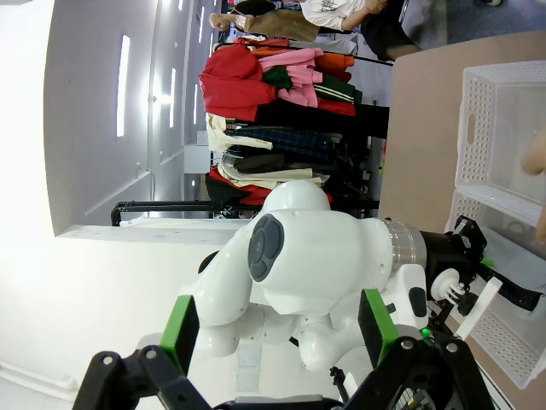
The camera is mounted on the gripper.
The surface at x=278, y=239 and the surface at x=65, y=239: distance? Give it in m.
1.974 m.
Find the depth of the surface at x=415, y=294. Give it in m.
0.283 m.
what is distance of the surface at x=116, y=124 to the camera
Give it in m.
2.564 m.
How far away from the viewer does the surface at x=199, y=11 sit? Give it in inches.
191.7 in.
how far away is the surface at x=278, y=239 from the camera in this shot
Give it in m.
0.275 m.
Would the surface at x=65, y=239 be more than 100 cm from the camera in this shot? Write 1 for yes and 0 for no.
1
